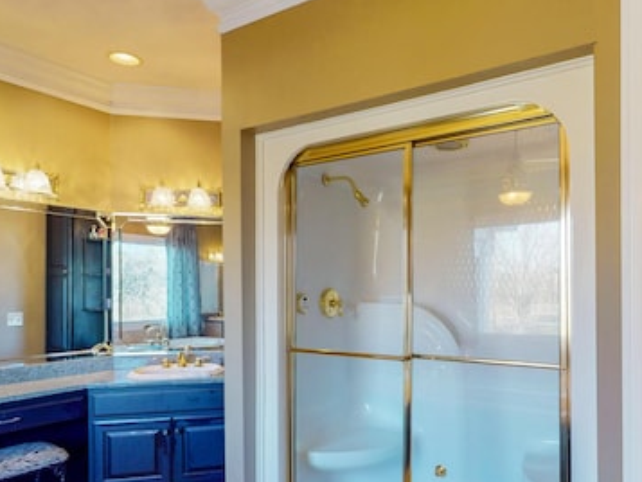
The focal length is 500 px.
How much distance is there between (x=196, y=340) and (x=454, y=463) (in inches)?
71.4

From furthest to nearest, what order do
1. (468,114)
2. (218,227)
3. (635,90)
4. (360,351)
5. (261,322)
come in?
(218,227), (360,351), (261,322), (468,114), (635,90)

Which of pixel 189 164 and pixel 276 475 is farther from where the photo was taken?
pixel 189 164

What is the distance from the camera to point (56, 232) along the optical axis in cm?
303

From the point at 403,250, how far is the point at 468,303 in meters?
0.49

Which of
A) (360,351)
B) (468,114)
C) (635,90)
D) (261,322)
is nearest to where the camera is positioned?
(635,90)

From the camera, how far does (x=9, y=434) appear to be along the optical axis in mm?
2586

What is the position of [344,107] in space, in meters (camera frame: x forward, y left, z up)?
(2.06, -0.08, 0.52)

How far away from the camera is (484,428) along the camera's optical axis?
7.93 ft

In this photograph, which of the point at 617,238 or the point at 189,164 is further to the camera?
the point at 189,164

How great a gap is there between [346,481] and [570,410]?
123cm

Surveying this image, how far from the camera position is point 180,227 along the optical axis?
342cm

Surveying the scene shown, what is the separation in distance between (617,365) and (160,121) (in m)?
3.08

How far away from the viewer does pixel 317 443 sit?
2463 mm

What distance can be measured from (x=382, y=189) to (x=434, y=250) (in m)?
0.41

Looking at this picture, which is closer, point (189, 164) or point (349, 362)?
point (349, 362)

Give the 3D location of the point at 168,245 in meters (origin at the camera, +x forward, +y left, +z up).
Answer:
(3.40, 1.06, -0.04)

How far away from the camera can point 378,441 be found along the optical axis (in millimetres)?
2523

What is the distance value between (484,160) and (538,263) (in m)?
0.52

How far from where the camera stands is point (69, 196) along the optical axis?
316 cm

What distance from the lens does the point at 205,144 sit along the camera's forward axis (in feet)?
11.8

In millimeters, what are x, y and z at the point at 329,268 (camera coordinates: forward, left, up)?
(2680, -38, -157)

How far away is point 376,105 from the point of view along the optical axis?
2.05m
